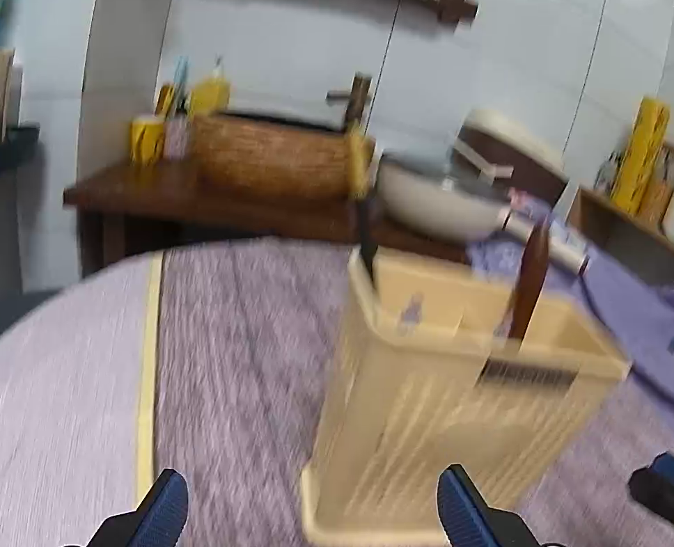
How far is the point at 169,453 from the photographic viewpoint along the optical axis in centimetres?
24.8

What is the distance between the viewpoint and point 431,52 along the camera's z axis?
1.049 meters

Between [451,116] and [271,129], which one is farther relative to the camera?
[451,116]

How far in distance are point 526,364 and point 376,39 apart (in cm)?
110.1

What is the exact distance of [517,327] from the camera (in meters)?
0.223

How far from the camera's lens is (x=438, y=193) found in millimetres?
757

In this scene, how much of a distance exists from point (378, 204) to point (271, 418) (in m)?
0.709

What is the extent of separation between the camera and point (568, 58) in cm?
103.7

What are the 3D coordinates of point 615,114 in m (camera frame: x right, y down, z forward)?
(0.884, -0.561, 1.100)

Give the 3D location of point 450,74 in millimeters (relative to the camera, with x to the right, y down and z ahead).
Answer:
(314, -568, 1074)

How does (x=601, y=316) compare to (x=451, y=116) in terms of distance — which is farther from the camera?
(x=451, y=116)

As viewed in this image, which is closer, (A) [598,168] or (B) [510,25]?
(B) [510,25]

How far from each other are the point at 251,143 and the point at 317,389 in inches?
20.59

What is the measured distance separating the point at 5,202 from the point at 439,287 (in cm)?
90.6

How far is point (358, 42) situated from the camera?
1.033 meters

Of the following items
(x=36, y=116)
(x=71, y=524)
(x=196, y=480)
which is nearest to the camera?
(x=71, y=524)

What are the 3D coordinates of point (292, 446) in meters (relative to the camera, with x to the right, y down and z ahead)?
(-0.031, 0.121, 0.282)

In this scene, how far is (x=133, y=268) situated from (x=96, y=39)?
57.8 cm

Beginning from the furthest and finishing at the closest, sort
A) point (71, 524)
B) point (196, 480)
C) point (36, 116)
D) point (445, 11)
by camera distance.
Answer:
point (445, 11) > point (36, 116) > point (196, 480) > point (71, 524)

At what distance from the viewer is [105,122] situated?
0.811 metres

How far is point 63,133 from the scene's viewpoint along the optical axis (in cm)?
70.7

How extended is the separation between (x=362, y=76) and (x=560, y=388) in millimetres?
988

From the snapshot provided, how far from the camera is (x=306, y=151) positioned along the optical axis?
742 millimetres
